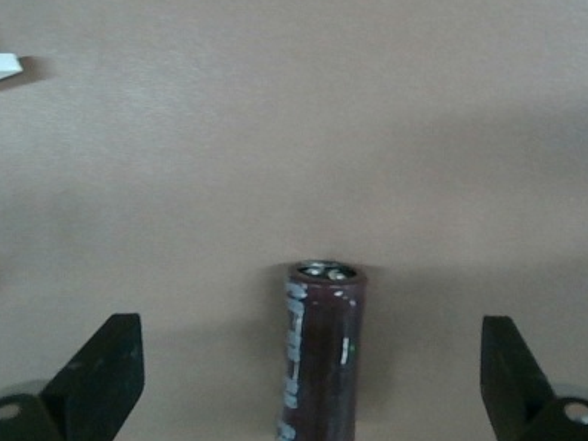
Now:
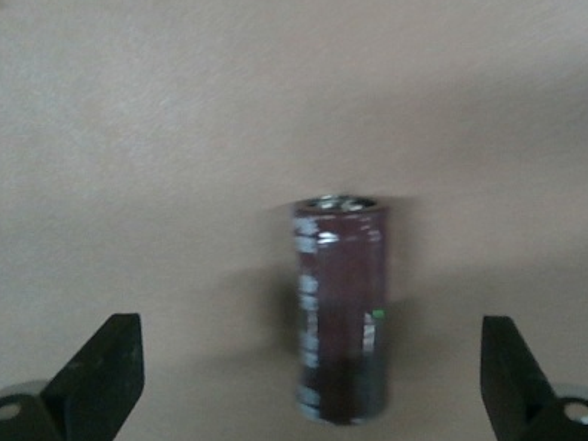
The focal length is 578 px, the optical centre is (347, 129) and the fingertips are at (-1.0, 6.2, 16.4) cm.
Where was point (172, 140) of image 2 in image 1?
[187, 201]
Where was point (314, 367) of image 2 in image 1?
[293, 408]
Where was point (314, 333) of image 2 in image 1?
[295, 379]
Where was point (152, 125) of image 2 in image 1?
[171, 188]
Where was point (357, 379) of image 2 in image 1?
[329, 420]
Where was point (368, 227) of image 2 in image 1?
[348, 298]
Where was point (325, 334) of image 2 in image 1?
[305, 382]
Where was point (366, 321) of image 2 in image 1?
[340, 373]
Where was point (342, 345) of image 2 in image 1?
[318, 392]
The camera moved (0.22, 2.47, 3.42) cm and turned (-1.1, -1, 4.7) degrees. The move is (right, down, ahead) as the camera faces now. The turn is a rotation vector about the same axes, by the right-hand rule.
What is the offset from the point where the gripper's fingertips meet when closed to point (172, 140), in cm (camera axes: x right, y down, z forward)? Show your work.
Match in image 1: (187, 201)
Lens distortion: small
With the camera's turn undone = (187, 201) rotated by (1.1, 1, -4.7) degrees = (204, 202)
Shift in y = 202 - 140 = 62 px
Pixels from centre = 202 - 129 = 73 px
Depth = (focal length * move down - pixels from centre * move ahead) / shift = (578 * 2.47 - 73 * 3.42) / 62 = (1427.66 - 249.66) / 62 = 1178 / 62 = 19.0 cm
Right of the camera = (x - centre x) * depth / focal length = (172 - 347) * 19.0 / 578 = -5.8 cm
Down from the camera = (y - centre y) * depth / focal length = (140 - 129) * 19.0 / 578 = 0.4 cm
Offset = (right, down, depth) - fingertips = (-5.8, 0.4, 19.0) - (-1.0, 6.2, 16.4) = (-4.8, -5.8, 2.6) cm
Between the fingers? no
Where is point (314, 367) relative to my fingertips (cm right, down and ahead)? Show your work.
Match in image 1: (293, 408)
Lens distortion: small
With the camera's turn undone = (293, 408) rotated by (1.1, 1, -4.7) degrees = (326, 397)
Shift in y = 397 - 367 = 30 px
Pixels from centre = 397 - 129 = 268 px
Depth = (focal length * move down - pixels from centre * move ahead) / shift = (578 * 2.47 - 268 * 3.42) / 30 = (1427.66 - 916.56) / 30 = 511.1 / 30 = 17.0 cm
Right of the camera = (x - centre x) * depth / focal length = (314 - 347) * 17.0 / 578 = -1.0 cm
Down from the camera = (y - centre y) * depth / focal length = (367 - 129) * 17.0 / 578 = 7.0 cm
Offset = (right, down, depth) - fingertips = (-1.0, 7.0, 17.0) - (-1.0, 6.2, 16.4) = (0.0, 0.8, 0.6) cm
Between the fingers? maybe
